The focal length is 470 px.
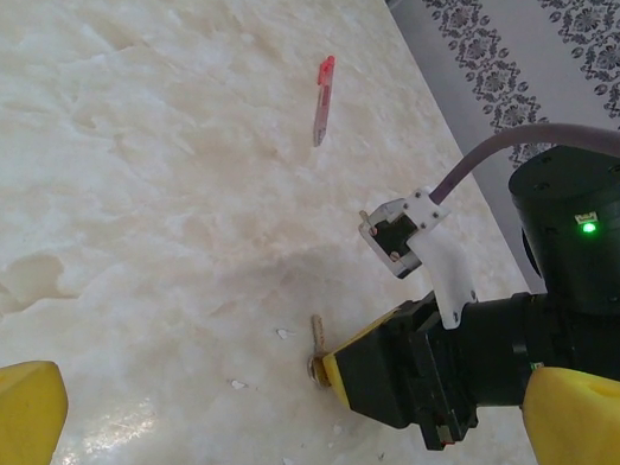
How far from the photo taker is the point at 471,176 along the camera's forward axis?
662 millimetres

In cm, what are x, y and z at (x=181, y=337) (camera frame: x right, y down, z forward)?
(-7.3, 6.0, 26.6)

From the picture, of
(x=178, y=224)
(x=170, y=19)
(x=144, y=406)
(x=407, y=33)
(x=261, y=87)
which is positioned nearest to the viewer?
(x=144, y=406)

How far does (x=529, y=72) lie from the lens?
66.3cm

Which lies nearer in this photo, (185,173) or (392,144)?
(185,173)

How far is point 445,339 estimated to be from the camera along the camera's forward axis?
0.248 meters

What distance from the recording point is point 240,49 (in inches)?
16.55

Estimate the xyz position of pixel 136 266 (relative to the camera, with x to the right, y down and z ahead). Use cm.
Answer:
(-10.0, 1.9, 26.5)

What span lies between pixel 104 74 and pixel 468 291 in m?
0.270

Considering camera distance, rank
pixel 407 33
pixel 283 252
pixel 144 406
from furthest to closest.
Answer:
pixel 407 33
pixel 283 252
pixel 144 406

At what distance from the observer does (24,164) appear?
0.244m

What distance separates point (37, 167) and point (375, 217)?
190 mm

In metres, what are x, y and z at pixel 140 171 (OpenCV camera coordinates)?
(-0.109, -0.039, 0.293)

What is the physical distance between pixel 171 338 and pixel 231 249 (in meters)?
0.078

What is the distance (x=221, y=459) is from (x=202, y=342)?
6.4cm

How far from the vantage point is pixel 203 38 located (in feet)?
1.286

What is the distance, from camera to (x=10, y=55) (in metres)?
0.264

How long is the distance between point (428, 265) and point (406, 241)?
0.018 m

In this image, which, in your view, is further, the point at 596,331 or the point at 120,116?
the point at 120,116

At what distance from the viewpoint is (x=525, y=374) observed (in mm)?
234

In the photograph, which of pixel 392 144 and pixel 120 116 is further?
pixel 392 144

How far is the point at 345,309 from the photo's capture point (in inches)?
14.58

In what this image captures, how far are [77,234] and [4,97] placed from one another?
3.51 inches
